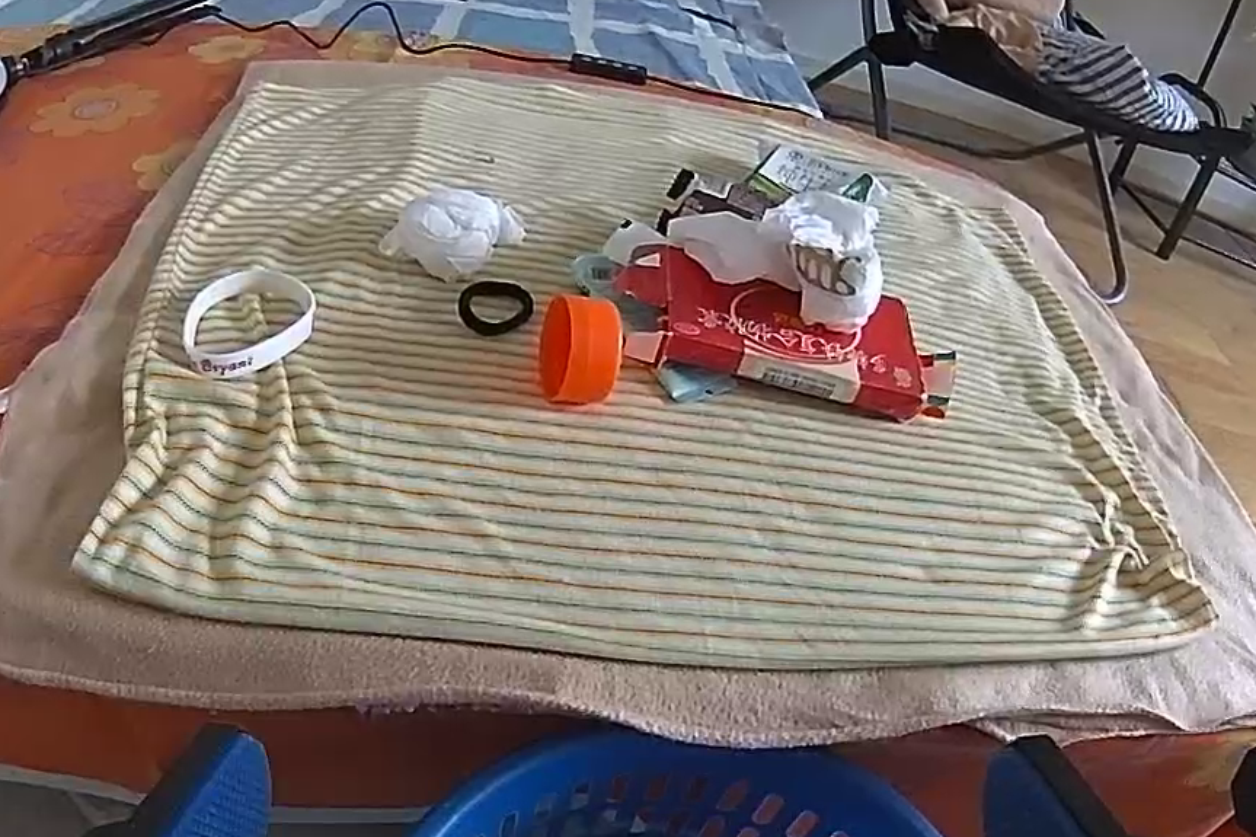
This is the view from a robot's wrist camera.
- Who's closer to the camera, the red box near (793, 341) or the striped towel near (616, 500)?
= striped towel
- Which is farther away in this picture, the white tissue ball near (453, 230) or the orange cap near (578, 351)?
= white tissue ball
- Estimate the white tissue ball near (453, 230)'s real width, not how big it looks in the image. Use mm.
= 51
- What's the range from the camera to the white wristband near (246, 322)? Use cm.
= 37.9
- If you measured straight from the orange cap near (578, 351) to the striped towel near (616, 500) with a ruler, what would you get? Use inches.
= 2.4
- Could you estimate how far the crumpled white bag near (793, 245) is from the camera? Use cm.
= 40.3
